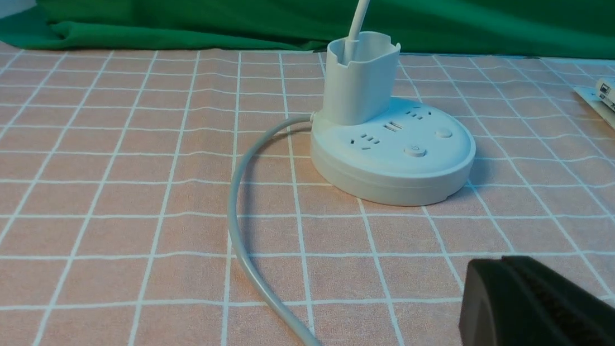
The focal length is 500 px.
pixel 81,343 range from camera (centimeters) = 26.8
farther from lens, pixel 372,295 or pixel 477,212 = pixel 477,212
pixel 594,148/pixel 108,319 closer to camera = pixel 108,319
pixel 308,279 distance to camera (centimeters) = 31.2
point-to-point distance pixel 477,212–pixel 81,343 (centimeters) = 27.5
